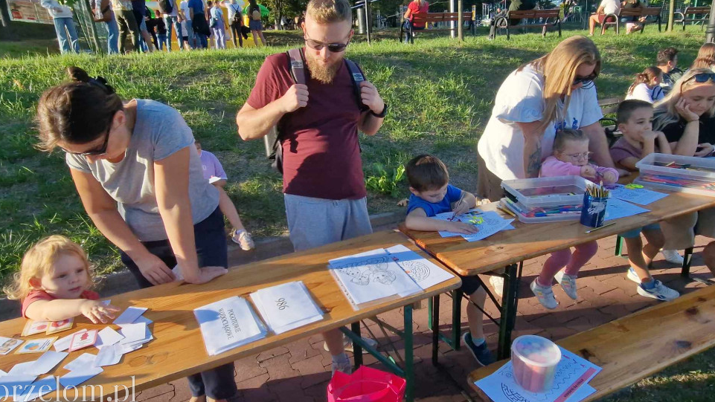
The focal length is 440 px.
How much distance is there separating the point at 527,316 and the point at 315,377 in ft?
4.83

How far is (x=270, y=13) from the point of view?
72.5 ft

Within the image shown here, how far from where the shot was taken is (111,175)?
5.84 feet

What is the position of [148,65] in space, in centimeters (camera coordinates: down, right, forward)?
(-194, -298, 632)

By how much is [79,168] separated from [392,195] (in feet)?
10.5

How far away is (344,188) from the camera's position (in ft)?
7.25

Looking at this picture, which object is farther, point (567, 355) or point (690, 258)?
point (690, 258)

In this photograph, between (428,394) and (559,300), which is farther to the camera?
(559,300)

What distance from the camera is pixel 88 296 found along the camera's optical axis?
187cm

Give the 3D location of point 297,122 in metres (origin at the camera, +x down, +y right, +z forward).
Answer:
(-0.38, -0.29, 2.14)

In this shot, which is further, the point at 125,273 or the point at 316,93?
the point at 125,273

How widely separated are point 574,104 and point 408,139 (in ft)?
10.1

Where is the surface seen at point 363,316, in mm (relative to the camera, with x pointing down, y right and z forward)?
(417, 22, 1574)

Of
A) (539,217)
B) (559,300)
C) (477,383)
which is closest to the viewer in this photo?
(477,383)

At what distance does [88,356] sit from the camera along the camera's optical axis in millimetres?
1420

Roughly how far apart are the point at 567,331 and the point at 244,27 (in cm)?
1366

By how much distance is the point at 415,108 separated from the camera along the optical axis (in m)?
6.42

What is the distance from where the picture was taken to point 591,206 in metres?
2.08

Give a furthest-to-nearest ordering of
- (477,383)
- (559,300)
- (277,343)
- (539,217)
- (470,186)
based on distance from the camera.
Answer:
(470,186) → (559,300) → (539,217) → (477,383) → (277,343)

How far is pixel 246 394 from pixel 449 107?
5092 millimetres

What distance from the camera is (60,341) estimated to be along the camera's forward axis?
4.89 feet

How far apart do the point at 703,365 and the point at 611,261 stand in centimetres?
127

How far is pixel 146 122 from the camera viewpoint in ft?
5.55
